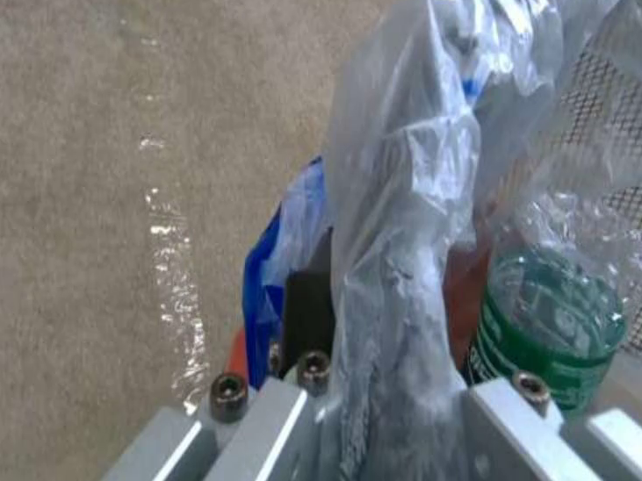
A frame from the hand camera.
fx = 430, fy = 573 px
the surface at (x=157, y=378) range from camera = 0.416 metres
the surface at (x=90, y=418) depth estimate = 0.379 metres
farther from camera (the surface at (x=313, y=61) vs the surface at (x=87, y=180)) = The surface at (x=313, y=61)
